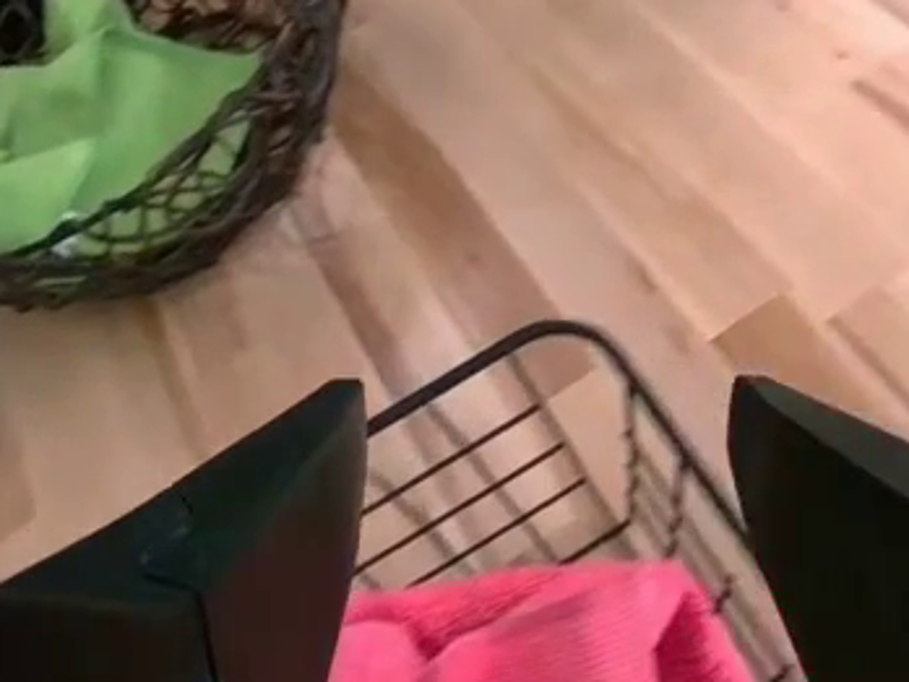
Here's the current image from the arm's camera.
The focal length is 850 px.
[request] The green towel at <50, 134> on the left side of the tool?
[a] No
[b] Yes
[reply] [b] Yes
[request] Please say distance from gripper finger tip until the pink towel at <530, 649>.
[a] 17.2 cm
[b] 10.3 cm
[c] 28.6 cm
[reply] [a] 17.2 cm
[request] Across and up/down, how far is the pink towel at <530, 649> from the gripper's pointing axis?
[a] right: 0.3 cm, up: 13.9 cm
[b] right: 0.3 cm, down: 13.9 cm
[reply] [b] right: 0.3 cm, down: 13.9 cm
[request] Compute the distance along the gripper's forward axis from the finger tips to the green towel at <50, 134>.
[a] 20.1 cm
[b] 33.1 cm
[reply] [b] 33.1 cm
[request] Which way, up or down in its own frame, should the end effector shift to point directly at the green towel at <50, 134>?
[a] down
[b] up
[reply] [a] down
